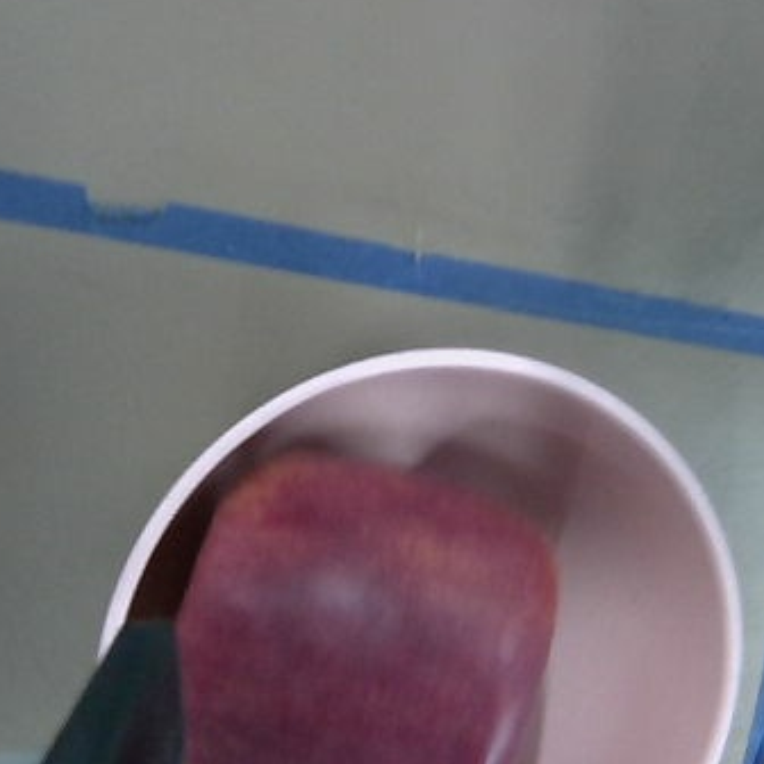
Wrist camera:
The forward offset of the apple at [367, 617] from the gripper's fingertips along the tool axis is 0.030 meters.
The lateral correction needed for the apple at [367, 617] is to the left.
